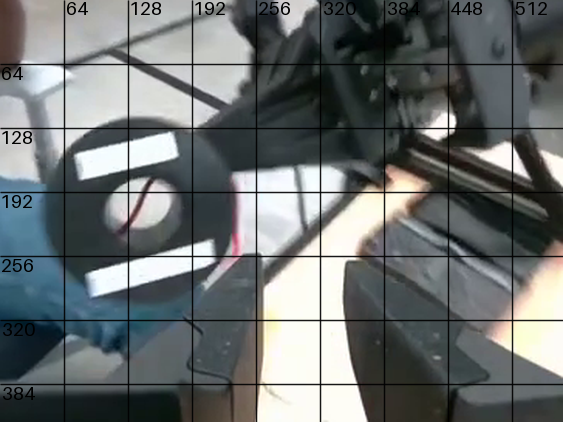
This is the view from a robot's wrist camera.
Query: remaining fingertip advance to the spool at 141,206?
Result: I'd say 6.9 cm.
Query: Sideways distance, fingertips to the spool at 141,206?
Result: Just about 5.3 cm left.
